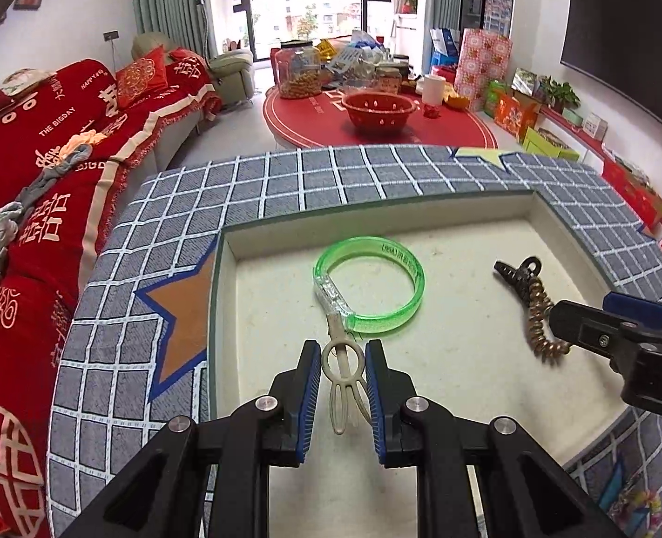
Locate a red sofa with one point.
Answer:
(38, 144)

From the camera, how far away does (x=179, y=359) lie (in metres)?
0.17

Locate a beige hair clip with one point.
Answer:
(343, 383)

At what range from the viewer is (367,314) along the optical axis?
18.3 cm

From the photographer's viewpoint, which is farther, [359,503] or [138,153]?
[138,153]

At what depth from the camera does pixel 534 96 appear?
159.6 centimetres

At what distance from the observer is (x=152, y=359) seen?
170 mm

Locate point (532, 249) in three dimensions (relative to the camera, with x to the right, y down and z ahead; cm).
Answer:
(18.4, -1.9, 21.7)

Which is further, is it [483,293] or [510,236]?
[510,236]

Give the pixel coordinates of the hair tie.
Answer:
(541, 318)

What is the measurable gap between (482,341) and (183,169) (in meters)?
0.39

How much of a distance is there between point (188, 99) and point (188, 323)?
1.71 m

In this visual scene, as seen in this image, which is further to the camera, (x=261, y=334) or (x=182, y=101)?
(x=182, y=101)

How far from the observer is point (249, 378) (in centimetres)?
16.0

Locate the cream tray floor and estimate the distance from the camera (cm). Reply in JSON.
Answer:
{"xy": [457, 376], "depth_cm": 15.1}

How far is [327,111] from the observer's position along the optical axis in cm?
75.4

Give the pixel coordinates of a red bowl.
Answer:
[378,109]

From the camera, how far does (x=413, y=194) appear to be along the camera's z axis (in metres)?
0.27

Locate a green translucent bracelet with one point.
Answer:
(371,290)

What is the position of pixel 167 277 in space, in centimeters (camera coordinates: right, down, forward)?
(-13.9, 0.7, 21.7)

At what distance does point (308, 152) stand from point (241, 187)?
96mm

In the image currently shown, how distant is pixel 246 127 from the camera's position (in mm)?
1799
